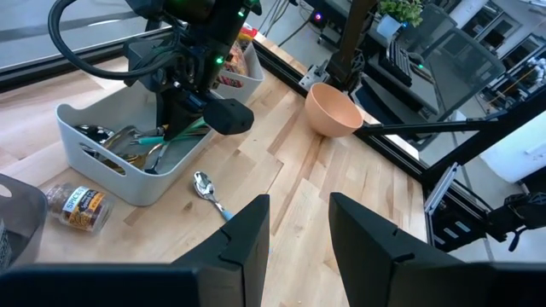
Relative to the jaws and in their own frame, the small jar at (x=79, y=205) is 8.2 in left, 3.4 in down and 5.7 in forward.
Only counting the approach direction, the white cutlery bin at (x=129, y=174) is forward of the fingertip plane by 6.9 in.
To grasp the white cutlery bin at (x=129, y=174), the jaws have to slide left.
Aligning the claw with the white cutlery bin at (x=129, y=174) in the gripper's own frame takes 6.6 in left and 2.5 in down.
